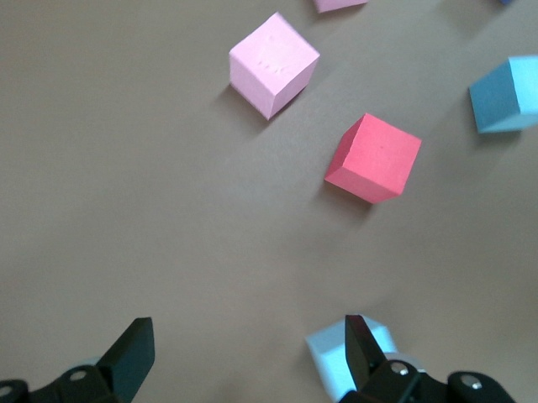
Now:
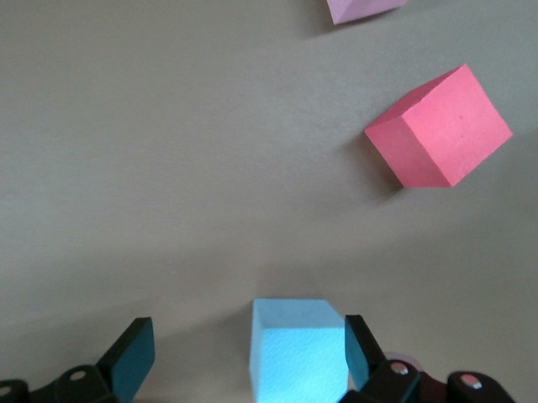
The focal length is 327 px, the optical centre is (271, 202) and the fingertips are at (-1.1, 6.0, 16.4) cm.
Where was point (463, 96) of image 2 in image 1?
[376, 133]
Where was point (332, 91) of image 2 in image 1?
[289, 163]
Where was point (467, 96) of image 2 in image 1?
[378, 132]
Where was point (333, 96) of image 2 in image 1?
[291, 167]
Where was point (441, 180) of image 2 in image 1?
[391, 193]
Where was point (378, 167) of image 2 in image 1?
[347, 199]
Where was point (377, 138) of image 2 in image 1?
[335, 181]
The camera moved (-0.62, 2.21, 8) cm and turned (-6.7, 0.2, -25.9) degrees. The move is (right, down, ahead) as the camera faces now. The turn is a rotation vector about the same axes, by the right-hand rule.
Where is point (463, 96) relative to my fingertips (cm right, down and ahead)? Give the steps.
In image 1: (376, 133)
Lens distortion: small
Corrected for the turn = (376, 133) rotated by (6.7, -0.2, 25.9) degrees = (406, 148)
Disparity in x = 406 − 463 = -57 px
Pixels from centre = 406 − 271 = 135 px
Depth = (focal length × move right − pixels from centre × move ahead) / disparity = (327 × (-0.62) − 135 × 8) / (-57) = (-202.74 − 1080) / (-57) = -1282.74 / (-57) = 22.5 cm
Right of the camera ≈ 13.4 cm
Down from the camera ≈ -7.4 cm
From the fingertips = (right, down, depth) − fingertips = (13.4, -7.4, 22.5) − (-1.1, 6.0, 16.4) = (14.5, -13.4, 6.1) cm
Between the fingers? no
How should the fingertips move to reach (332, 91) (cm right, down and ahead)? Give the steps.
In image 1: (289, 163)
Lens distortion: small
Corrected for the turn = (289, 163) rotated by (6.7, -0.2, 25.9) degrees = (312, 137)
Disparity in y = 137 − 91 = 46 px
Pixels from centre = 137 − 202 = -65 px
Depth = (focal length × move down − pixels from centre × move ahead) / disparity = (327 × 2.21 − (-65) × 8) / 46 = (722.67 − (-520)) / 46 = 1242.67 / 46 = 27.0 cm
Right of the camera = (x − centre x) × depth / focal length = (332 − 271) × 27.0 / 327 = 5.0 cm
Down from the camera = (y − centre y) × depth / focal length = (91 − 202) × 27.0 / 327 = -9.2 cm
From the fingertips = (right, down, depth) − fingertips = (5.0, -9.2, 27.0) − (-1.1, 6.0, 16.4) = (6.1, -15.2, 10.6) cm
Between the fingers? no
